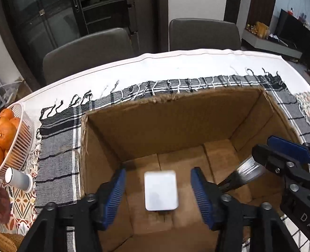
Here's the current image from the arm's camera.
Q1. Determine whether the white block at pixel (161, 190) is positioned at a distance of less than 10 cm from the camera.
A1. no

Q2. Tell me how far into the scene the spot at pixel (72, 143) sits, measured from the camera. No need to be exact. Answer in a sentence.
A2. The estimated depth of the spot at pixel (72, 143) from the camera is 30 cm.

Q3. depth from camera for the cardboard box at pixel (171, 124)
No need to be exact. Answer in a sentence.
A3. The distance from the camera to the cardboard box at pixel (171, 124) is 19 cm.

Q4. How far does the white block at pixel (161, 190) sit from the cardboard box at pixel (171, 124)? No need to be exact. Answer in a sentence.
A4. A straight line from the cardboard box at pixel (171, 124) to the white block at pixel (161, 190) would be 9 cm long.

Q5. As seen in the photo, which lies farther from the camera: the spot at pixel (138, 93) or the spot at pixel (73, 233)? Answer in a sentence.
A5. Between the spot at pixel (138, 93) and the spot at pixel (73, 233), the more distant from the lens is the spot at pixel (138, 93).

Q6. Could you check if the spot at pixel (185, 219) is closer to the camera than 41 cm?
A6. yes

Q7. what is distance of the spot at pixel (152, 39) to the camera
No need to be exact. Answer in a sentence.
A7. Relative to the camera, the spot at pixel (152, 39) sits at a depth of 138 cm.

